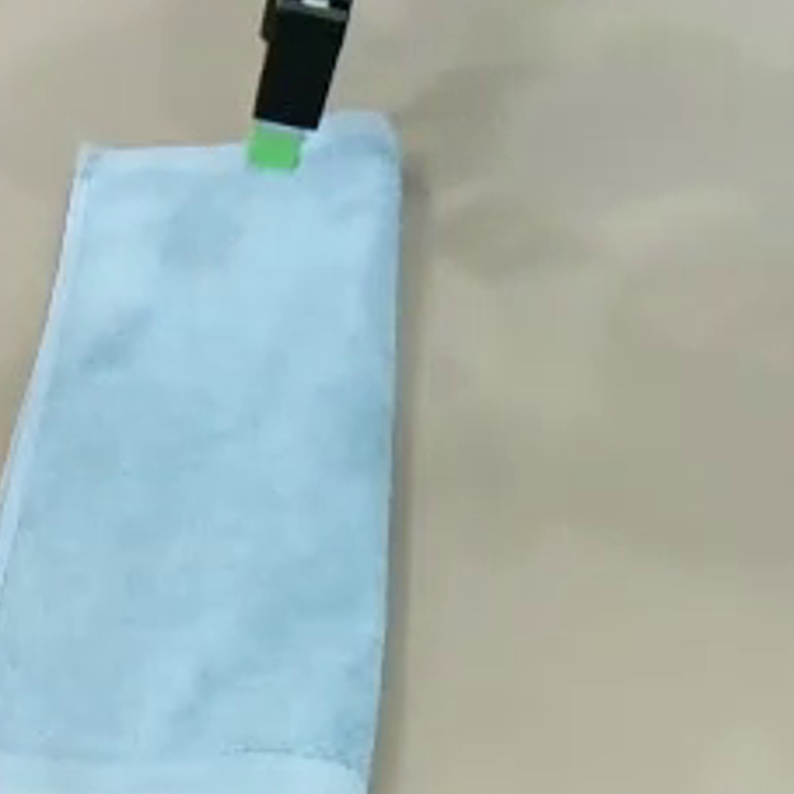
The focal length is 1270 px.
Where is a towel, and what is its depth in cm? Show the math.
Pixel: (197, 484)
Edges: (15, 440), (394, 481)
Apparent size = √((394 - 15)² + (481 - 440)²) = 381 px
True size ≈ 16.8 cm
Depth = focal length · true size / apparent size = 1270 · 16.8 / 381 = 56.0 cm
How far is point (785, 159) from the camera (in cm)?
64.0
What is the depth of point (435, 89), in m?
0.662
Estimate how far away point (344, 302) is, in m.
0.583
